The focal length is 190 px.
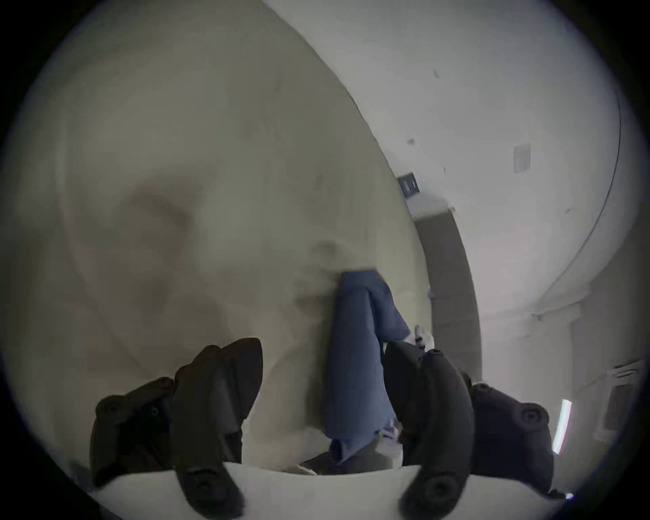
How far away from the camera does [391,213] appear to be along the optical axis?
0.604 meters

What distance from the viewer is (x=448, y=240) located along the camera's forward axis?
3.532ft

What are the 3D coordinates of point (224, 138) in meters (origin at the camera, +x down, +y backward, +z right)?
(-0.095, -0.117, -0.079)

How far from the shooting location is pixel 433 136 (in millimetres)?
827

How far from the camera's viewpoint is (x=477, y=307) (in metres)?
0.790

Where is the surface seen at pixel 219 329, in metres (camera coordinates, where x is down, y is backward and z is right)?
(0.041, -0.098, -0.063)

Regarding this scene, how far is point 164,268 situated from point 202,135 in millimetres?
99

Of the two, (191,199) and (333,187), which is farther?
(333,187)

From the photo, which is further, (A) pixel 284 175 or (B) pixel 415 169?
(B) pixel 415 169

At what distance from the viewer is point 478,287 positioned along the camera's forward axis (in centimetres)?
196.0

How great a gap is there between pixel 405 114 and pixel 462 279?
956 millimetres

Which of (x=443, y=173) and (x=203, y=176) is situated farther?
(x=443, y=173)

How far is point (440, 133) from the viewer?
795 millimetres

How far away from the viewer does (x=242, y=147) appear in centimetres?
13.3

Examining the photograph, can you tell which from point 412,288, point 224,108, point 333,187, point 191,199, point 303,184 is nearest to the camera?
point 191,199

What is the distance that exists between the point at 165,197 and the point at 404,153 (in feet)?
3.958

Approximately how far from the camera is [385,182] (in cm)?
65.7

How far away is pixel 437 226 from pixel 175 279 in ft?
4.585

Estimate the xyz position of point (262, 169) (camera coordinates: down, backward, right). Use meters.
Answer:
(-0.080, -0.149, -0.055)

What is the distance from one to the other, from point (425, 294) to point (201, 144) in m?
1.003

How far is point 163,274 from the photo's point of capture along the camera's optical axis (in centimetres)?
7.5

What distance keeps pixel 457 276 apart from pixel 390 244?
0.754 meters

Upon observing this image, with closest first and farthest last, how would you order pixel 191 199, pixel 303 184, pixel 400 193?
pixel 191 199, pixel 303 184, pixel 400 193
